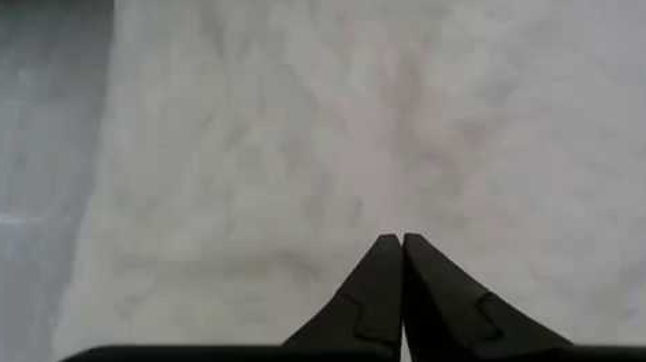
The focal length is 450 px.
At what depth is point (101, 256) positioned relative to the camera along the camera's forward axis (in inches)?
6.80

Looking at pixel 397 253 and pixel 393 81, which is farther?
pixel 393 81

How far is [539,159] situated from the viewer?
6.36 inches

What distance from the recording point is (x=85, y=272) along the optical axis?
172mm

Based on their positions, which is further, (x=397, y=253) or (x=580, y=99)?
(x=580, y=99)

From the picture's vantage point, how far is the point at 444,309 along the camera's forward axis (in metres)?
0.066

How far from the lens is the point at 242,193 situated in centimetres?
17.2

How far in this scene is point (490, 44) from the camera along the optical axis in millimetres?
176

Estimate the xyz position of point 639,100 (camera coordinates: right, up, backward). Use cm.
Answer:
(12.4, 3.2, -16.3)

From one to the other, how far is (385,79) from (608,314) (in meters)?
0.118

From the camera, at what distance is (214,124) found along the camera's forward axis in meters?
0.180

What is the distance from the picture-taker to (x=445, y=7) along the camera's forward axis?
0.182 metres

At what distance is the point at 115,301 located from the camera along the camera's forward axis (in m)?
0.167

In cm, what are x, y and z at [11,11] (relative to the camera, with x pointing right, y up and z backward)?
(-13.9, 7.6, -20.7)

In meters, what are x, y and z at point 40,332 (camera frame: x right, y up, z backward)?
(-0.103, -0.055, -0.168)

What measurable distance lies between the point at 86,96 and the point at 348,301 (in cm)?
16.8

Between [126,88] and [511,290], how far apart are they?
0.172 m

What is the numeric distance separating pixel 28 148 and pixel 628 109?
0.791 ft

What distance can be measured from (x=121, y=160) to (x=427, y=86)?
0.126 metres

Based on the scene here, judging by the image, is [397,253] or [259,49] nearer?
[397,253]

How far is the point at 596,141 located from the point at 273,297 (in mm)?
135
